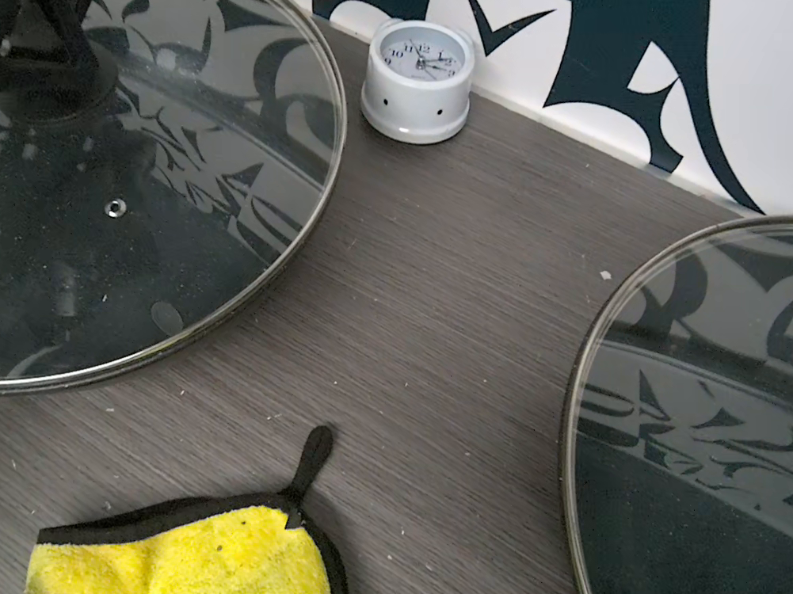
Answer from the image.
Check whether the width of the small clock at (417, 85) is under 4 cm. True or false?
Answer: false
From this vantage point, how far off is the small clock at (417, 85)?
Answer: I'd say 38.2 cm.
